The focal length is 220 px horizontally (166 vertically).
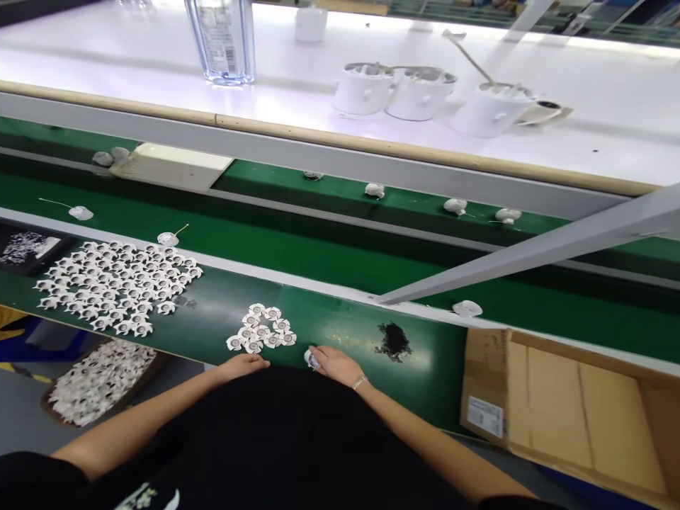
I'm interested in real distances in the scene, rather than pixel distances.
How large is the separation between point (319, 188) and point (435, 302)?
0.648 meters

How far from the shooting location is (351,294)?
64.9cm

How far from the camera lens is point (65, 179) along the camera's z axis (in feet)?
1.763

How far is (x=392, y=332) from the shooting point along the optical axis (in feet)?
2.093

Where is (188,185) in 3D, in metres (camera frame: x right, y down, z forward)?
(-0.542, -0.336, 0.680)

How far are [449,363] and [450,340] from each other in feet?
0.238

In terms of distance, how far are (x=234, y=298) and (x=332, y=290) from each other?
0.274m

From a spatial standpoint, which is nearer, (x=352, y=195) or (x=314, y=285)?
(x=314, y=285)

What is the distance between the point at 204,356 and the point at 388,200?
0.931m

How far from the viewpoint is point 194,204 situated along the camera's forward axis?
677 mm

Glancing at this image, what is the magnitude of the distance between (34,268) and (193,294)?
46.0 centimetres

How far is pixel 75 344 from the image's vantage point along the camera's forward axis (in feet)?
2.568

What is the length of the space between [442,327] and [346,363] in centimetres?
34.4

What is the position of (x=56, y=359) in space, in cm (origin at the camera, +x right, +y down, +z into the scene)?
(-141.4, 71.5, 77.2)

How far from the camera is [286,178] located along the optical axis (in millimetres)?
854

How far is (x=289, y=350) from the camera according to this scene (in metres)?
0.527

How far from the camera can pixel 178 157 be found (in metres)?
0.723

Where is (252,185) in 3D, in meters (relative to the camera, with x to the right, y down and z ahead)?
(-0.348, -0.375, 0.831)

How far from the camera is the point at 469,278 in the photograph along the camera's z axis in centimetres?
40.8

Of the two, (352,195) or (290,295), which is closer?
(290,295)
